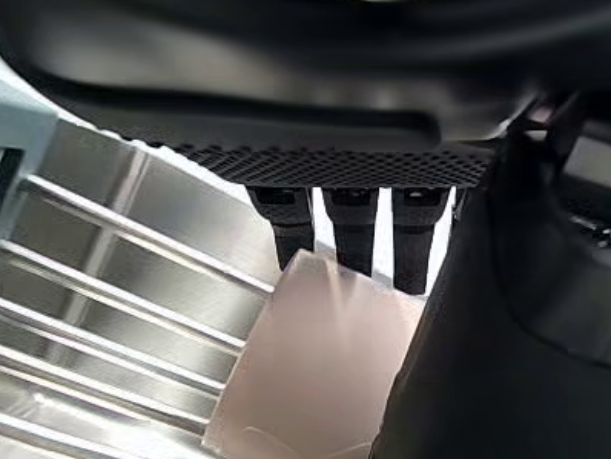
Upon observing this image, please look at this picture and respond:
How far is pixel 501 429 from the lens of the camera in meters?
0.06

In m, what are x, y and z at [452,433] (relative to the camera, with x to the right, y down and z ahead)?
(0.021, 0.030, 0.064)

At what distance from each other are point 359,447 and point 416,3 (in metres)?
0.11

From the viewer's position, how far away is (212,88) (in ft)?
0.20

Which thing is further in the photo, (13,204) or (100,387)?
(13,204)

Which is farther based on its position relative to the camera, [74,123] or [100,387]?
[74,123]

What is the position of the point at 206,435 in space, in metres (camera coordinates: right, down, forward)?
(-0.027, 0.057, 0.133)

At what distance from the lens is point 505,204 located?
0.06 meters

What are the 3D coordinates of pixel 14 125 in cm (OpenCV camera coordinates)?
(-9.6, -3.4, 18.3)

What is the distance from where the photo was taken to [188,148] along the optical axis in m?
0.08

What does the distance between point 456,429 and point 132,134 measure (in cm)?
6.2

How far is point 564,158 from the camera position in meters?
0.06

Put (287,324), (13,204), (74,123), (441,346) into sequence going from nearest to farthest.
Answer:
(441,346) → (287,324) → (13,204) → (74,123)

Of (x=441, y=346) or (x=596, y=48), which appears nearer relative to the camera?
(x=596, y=48)

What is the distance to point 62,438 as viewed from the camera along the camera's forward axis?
5.23 inches

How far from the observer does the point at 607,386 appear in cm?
5.3

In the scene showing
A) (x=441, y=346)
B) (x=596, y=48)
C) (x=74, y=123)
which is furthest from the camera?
(x=74, y=123)

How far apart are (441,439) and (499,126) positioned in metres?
0.05

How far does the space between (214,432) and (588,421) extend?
102 millimetres

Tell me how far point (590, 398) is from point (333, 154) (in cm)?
5.5

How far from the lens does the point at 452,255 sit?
0.215 feet

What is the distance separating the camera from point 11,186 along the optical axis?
194 millimetres
